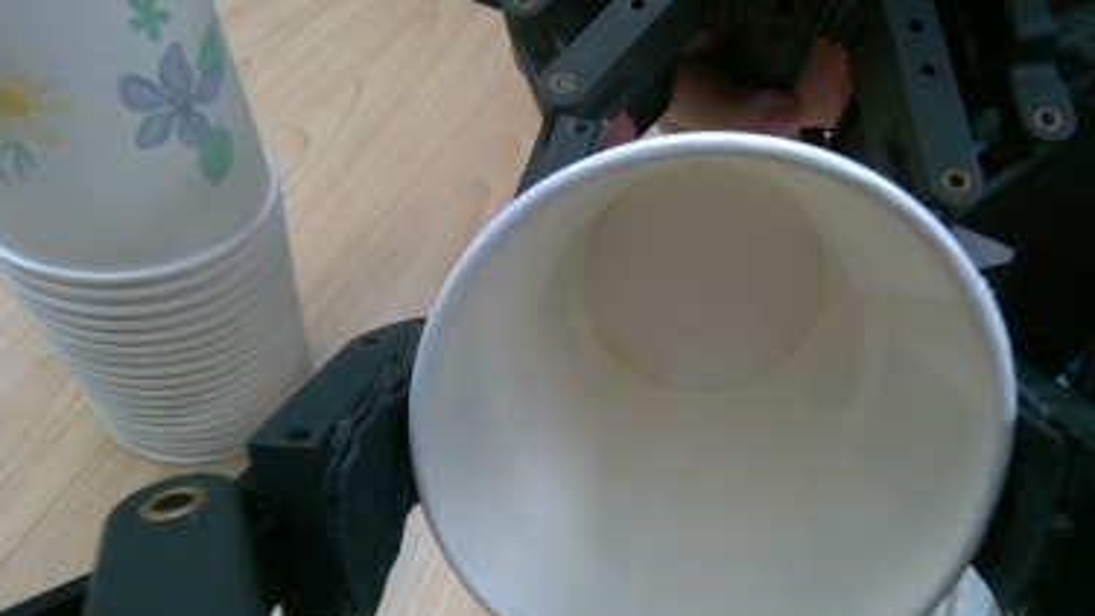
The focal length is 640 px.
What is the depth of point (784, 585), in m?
0.089
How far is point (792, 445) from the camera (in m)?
0.105
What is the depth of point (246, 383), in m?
0.208
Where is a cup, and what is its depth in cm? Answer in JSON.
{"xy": [708, 407], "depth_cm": 12.6}
